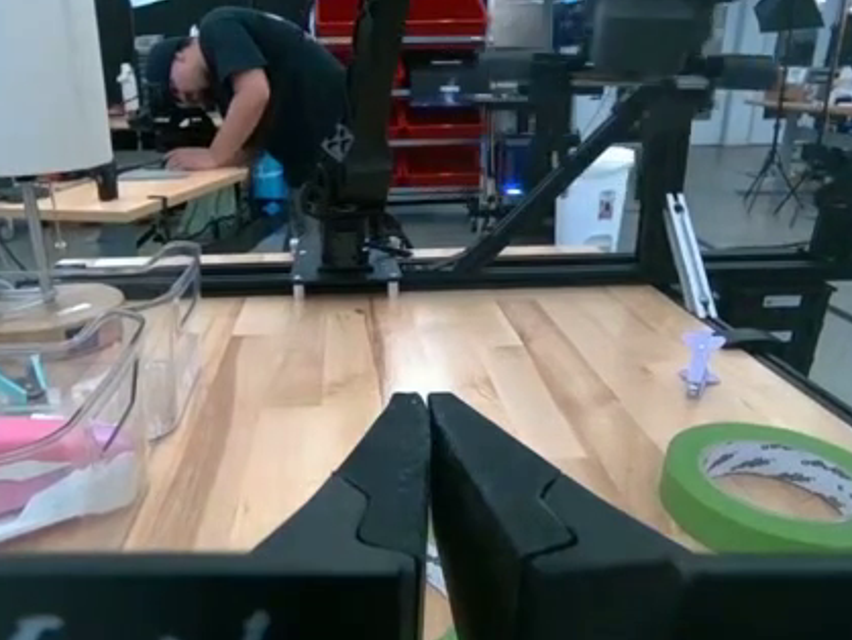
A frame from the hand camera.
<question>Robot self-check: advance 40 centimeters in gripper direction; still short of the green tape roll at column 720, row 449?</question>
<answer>No.</answer>
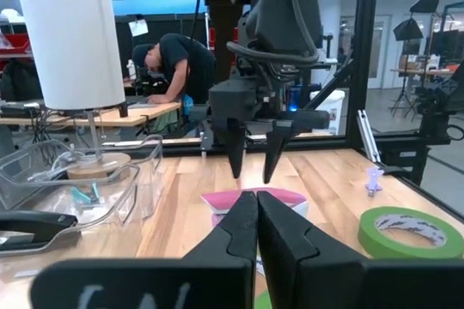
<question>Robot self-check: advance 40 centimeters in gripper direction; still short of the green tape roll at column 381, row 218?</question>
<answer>No.</answer>
